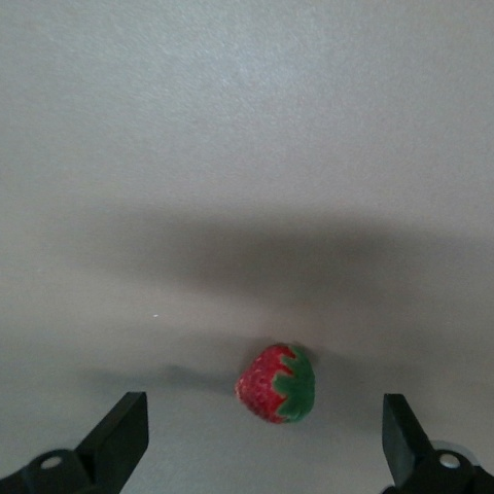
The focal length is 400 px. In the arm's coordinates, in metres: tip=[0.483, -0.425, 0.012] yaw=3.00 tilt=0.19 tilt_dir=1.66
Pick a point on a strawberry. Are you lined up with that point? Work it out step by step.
Strawberry: at (275, 388)
Spot straight below the gripper: (266, 402)
Offset right in the image ≈ 0.003 m
Offset up in the image ≈ 0.012 m
Image right, in the arm's axes = (cos(yaw), sin(yaw)) = (cos(3.00), sin(3.00)) = (-0.990, 0.141)
Image up, in the arm's axes = (-sin(yaw), cos(yaw)) = (-0.141, -0.990)
Move = offset right × image right + offset up × image up = 0.003 × (-0.990, 0.141) + 0.012 × (-0.141, -0.990) = (-0.005, -0.011) m
Goal = tip + move = (0.483, -0.425) + (-0.005, -0.011) = (0.478, -0.436) m
Length of the move = √((-0.005)² + (-0.011)²) = 0.012 m
Lined up (within 0.02 m)? 0.012 < 0.02, so yes
